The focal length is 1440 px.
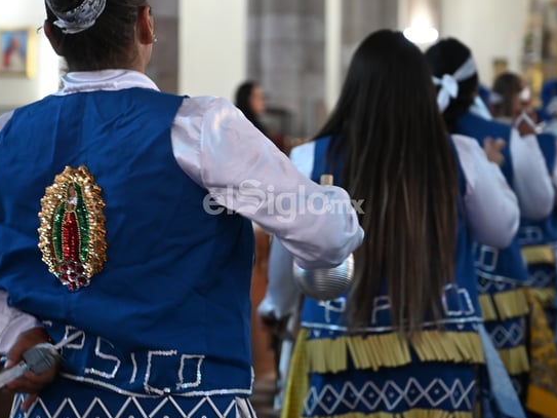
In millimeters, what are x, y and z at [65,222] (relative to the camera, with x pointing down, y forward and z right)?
(25, 2664, -394)

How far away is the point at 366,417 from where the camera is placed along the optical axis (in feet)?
14.1

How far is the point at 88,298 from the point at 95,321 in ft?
0.16

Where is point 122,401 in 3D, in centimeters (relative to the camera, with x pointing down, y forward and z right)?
(35, 267, -29)

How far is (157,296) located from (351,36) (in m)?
20.6

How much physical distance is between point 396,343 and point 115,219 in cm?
174

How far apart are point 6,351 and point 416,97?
1.91 m

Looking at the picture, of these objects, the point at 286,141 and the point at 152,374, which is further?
the point at 286,141

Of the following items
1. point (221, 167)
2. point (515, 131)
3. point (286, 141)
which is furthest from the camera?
point (286, 141)

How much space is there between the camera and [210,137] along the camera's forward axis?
2.62 m

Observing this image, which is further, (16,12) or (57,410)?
(16,12)

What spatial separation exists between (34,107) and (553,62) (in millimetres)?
27781

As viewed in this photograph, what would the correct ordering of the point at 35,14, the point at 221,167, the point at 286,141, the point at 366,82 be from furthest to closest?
the point at 35,14, the point at 286,141, the point at 366,82, the point at 221,167

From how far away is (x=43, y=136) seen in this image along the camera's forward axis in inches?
108

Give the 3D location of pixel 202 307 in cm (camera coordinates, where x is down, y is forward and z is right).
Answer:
(18, 268, -14)

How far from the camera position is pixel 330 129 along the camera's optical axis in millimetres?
4385

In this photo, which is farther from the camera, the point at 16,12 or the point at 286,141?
the point at 16,12

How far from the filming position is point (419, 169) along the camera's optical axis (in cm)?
426

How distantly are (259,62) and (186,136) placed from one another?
15774mm

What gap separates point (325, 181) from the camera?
303 centimetres

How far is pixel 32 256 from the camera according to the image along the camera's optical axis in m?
2.75

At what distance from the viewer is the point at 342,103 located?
14.3 ft

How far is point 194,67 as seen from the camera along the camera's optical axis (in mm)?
30635
